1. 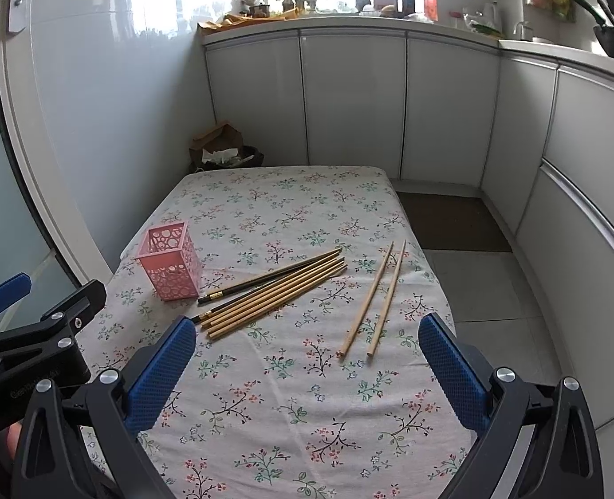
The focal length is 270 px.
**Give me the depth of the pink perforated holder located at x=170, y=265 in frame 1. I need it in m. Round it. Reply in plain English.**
Approximately 0.36 m.

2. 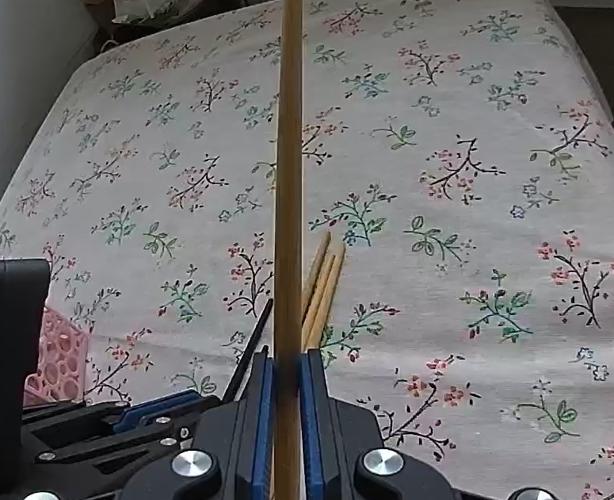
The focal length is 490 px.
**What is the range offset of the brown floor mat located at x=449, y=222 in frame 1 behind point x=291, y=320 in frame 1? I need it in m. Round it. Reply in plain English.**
Something like 0.65 m.

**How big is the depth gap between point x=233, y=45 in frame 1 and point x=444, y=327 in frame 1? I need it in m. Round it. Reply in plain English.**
The gap is 0.74 m.

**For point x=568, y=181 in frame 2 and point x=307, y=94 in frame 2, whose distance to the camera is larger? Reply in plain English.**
Point x=307, y=94 in frame 2 is deeper.

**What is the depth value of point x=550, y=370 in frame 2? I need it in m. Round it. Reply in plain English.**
Roughly 0.22 m from the viewpoint.

